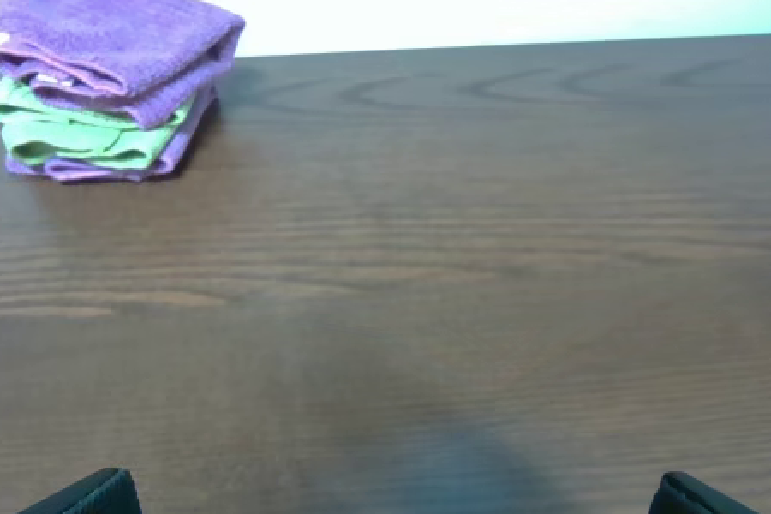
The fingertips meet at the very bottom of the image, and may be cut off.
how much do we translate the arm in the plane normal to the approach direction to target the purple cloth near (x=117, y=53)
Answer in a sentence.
Getting the TCP in line with the purple cloth near (x=117, y=53) takes 18.0 centimeters left and 6.0 centimeters up.
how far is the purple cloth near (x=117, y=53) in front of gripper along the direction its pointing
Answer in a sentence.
Counting only the direction the gripper points, the purple cloth near (x=117, y=53) is ahead of the jaw tips by 32.6 centimeters.
